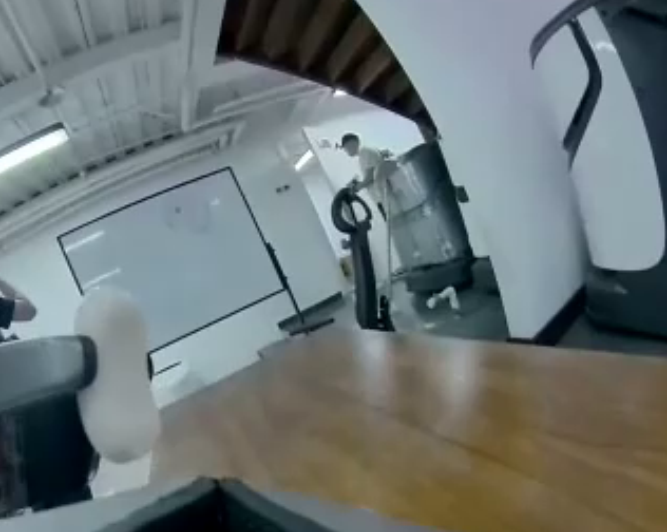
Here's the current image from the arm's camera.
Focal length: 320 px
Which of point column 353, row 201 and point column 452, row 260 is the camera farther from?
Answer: point column 452, row 260
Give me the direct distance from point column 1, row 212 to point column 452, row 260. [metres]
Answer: Straight line: 4.28 m.
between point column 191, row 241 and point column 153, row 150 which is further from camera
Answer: Point column 153, row 150 is farther.
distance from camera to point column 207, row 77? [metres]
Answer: Its depth is about 2.37 m.
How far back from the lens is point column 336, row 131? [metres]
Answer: The depth is 3.79 m.
